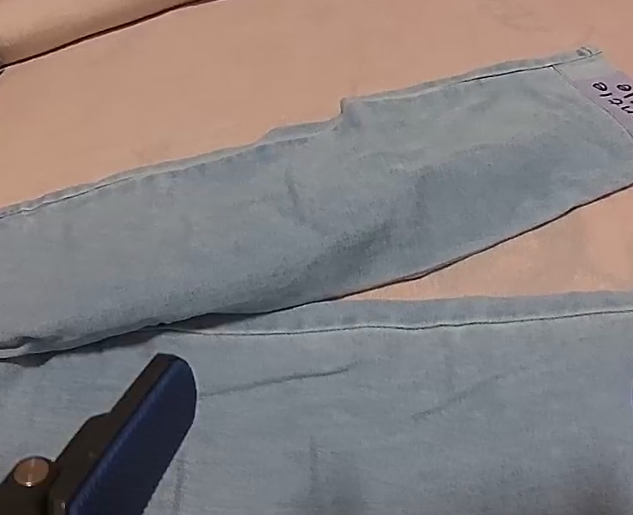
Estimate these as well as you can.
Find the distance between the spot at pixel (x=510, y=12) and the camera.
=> about 17.6 inches
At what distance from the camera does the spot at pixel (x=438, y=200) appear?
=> about 12.2 inches
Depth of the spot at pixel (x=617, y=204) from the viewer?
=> about 10.9 inches
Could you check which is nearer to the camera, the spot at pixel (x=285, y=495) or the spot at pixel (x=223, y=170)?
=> the spot at pixel (x=285, y=495)
